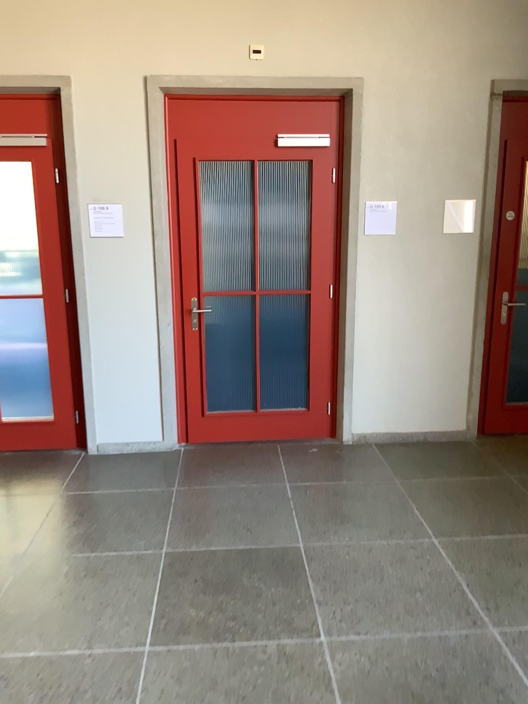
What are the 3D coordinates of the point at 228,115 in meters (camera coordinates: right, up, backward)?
(-0.23, 1.49, -3.83)

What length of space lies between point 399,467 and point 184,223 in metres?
2.16

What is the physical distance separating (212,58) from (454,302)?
2.29 metres

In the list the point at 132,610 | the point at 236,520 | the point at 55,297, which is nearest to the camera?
the point at 132,610

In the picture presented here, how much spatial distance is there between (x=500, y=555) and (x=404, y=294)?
1.86m

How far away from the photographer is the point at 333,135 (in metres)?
3.87

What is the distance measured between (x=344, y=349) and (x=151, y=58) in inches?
89.2

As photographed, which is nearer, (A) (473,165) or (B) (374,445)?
(A) (473,165)

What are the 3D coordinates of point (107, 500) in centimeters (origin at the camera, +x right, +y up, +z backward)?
(-91, -91, -341)

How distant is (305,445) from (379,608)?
71.4 inches

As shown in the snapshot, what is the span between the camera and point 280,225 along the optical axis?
4008 mm

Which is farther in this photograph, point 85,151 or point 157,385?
point 157,385

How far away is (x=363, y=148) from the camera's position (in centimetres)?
386

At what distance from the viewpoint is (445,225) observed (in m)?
4.00

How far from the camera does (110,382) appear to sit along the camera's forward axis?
406 cm

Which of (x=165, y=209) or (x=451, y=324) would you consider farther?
(x=451, y=324)

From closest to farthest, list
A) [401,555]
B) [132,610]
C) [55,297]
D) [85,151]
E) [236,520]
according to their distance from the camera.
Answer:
1. [132,610]
2. [401,555]
3. [236,520]
4. [85,151]
5. [55,297]

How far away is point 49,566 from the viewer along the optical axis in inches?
110

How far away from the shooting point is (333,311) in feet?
13.5

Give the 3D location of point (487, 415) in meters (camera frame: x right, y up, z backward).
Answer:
(1.66, -0.53, -4.34)

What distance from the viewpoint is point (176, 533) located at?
3.06 meters

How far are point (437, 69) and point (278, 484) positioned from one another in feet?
9.33

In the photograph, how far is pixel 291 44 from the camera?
3693 mm
